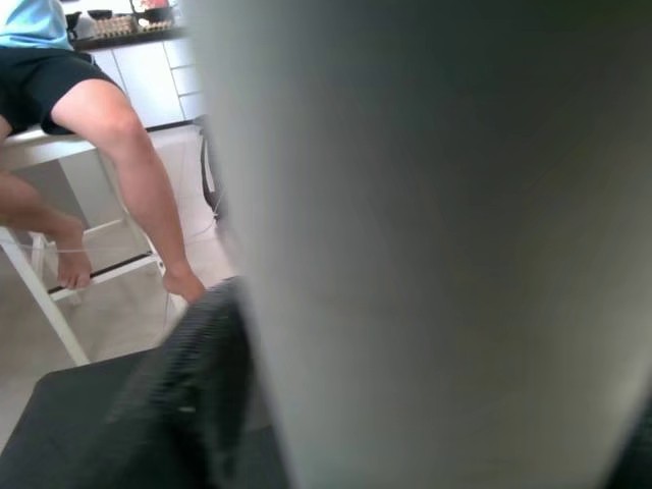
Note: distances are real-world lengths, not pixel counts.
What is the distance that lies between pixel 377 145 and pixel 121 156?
0.912 meters

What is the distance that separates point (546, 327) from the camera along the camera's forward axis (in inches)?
2.05

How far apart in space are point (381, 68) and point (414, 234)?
0.060 ft

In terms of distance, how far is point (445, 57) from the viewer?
40 mm

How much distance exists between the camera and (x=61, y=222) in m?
1.009

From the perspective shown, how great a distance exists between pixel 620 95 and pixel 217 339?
0.060m

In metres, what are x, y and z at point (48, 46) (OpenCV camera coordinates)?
(-0.557, -0.393, 0.834)

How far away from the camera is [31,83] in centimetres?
80.3

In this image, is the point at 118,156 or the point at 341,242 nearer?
the point at 341,242

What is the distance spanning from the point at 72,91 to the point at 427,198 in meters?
0.954

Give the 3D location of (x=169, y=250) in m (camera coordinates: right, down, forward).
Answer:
(-0.344, 0.022, 0.919)

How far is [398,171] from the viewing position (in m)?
0.045

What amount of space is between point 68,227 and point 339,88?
3.861 ft

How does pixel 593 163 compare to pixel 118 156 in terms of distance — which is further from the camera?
pixel 118 156

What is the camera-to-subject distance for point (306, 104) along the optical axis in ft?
0.145

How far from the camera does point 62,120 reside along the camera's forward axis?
0.813m

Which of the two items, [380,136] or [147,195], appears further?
[147,195]

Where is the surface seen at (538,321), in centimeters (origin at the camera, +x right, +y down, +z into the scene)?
(2.7, 1.0, 5.1)

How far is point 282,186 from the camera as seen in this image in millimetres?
50

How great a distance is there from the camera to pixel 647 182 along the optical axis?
0.146 feet
